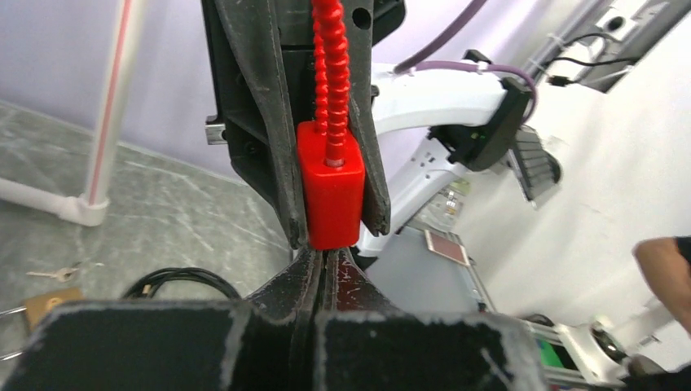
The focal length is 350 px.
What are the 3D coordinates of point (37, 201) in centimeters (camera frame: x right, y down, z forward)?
(-40.3, 0.5, 45.7)

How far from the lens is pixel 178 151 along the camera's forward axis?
0.723m

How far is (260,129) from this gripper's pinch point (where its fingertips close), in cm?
5.3

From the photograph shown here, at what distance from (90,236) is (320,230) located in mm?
512

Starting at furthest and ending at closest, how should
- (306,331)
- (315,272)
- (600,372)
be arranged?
(600,372), (315,272), (306,331)

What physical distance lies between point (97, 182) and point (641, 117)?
4.873ft

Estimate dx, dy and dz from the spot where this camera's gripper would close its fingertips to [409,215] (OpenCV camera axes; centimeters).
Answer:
(9.8, 0.8, 35.0)

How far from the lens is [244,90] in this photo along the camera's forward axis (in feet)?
0.489

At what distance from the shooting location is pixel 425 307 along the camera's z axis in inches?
30.20

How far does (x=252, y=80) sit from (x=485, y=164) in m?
0.392

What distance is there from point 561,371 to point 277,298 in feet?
3.303

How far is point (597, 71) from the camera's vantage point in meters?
0.577

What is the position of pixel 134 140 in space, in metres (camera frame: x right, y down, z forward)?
(-0.416, -0.113, 0.693)

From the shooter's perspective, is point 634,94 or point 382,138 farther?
point 634,94

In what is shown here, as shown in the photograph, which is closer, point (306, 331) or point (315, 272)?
point (306, 331)

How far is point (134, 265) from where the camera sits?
1.592ft

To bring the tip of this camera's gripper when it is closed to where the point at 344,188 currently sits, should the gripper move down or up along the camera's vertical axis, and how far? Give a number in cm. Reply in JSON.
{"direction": "up", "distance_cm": 2.0}

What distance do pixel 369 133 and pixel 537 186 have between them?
75.5cm

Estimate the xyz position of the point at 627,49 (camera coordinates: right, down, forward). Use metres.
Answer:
(0.453, -0.238, 0.557)

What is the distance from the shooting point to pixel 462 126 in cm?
43.3

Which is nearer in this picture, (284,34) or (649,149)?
(284,34)

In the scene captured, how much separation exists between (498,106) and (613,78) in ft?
1.053

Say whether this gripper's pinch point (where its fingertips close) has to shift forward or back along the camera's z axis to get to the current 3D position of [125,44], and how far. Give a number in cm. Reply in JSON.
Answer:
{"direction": "forward", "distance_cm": 18.8}

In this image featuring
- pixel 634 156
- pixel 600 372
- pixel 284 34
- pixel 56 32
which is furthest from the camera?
pixel 634 156

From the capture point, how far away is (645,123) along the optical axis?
1156 mm

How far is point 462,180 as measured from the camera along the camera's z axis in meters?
1.039

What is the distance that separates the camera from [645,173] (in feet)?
4.313
